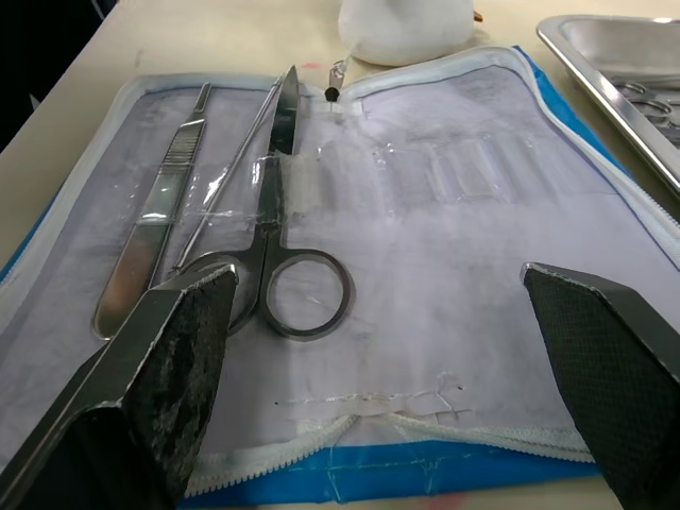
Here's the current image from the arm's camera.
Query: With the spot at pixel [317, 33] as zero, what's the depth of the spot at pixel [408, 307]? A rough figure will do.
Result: -12 cm
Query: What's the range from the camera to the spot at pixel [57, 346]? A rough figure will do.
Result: 9 cm
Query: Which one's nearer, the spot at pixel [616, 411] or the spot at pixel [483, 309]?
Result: the spot at pixel [616, 411]
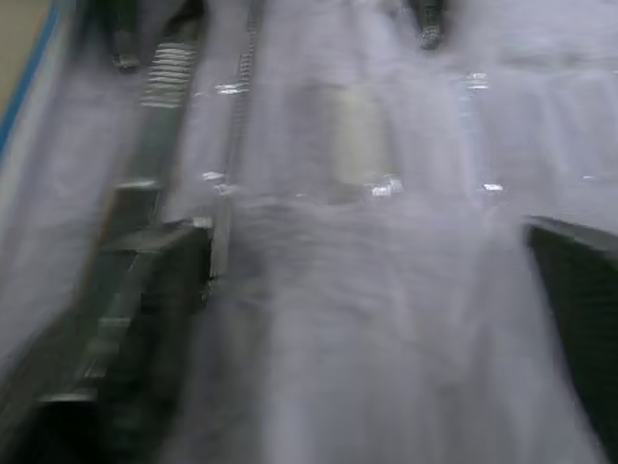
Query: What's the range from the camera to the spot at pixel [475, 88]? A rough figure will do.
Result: 13 cm
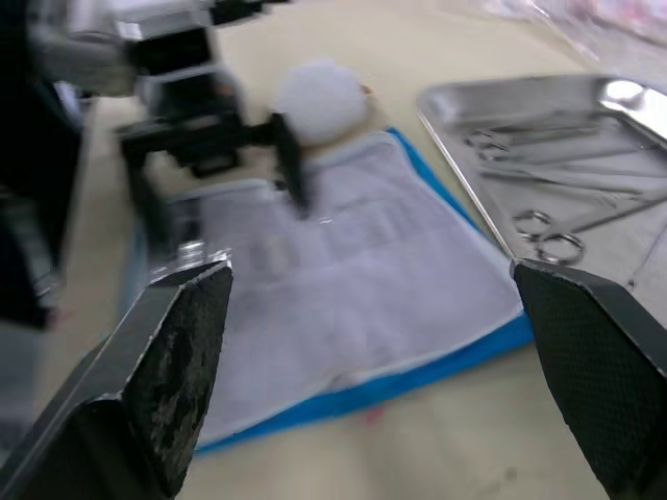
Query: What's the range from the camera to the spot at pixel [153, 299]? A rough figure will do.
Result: 7 cm
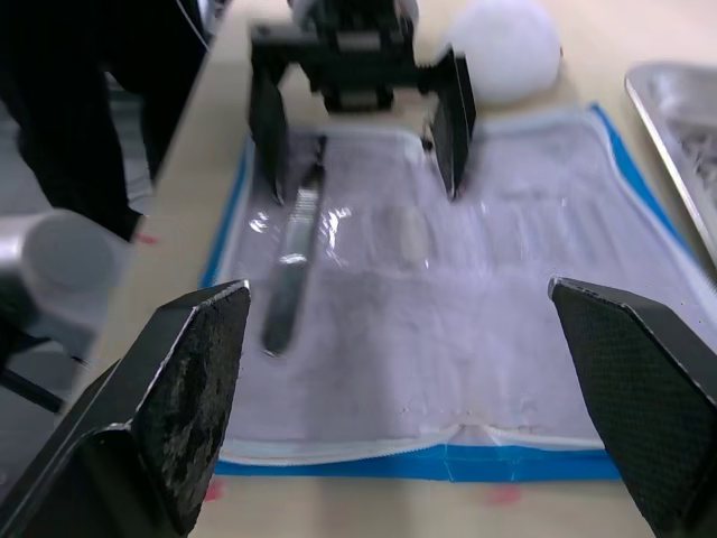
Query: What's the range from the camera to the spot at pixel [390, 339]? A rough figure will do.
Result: 15 cm
